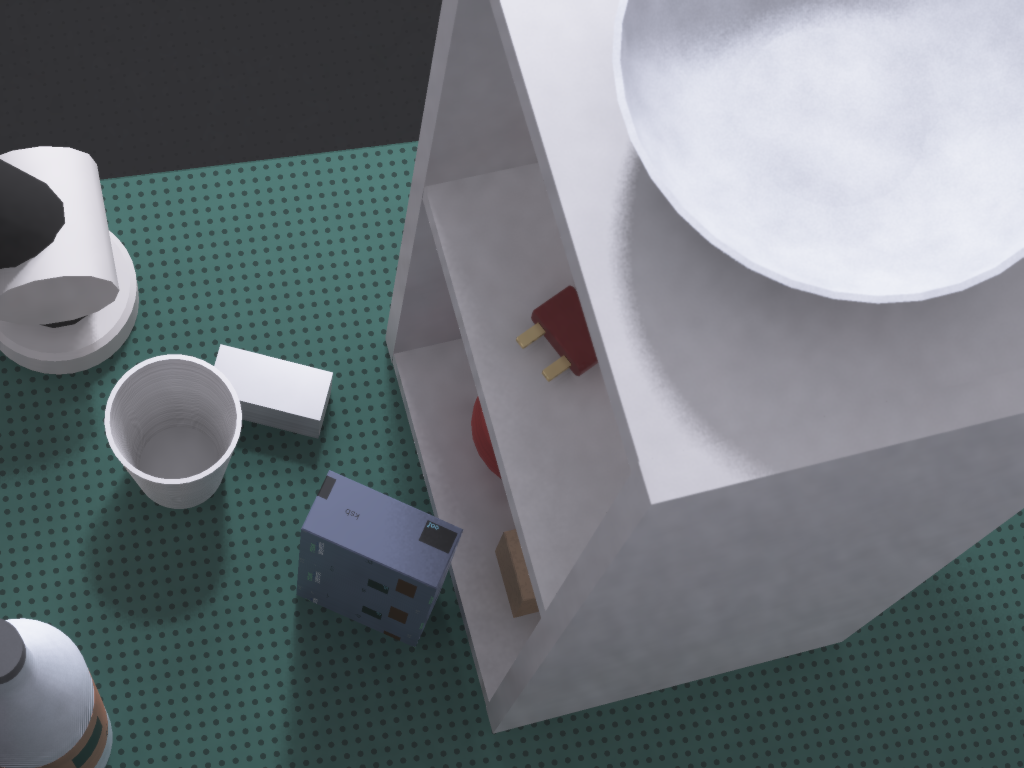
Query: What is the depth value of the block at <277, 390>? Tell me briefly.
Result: About 1.35 m.
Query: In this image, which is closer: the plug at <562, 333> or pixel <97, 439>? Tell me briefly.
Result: The plug at <562, 333> is closer.
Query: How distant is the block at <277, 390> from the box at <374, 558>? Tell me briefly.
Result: They're about 0.20 m apart.
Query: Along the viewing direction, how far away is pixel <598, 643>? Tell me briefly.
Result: 1.09 m, roughly.
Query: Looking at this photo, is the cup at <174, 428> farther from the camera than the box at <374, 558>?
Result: yep
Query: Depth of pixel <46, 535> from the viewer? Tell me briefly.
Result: Roughly 1.34 m from the viewpoint.
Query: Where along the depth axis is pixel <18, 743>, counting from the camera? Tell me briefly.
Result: That's 1.10 m.
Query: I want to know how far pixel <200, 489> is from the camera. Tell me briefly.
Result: Somewhere near 1.30 m.
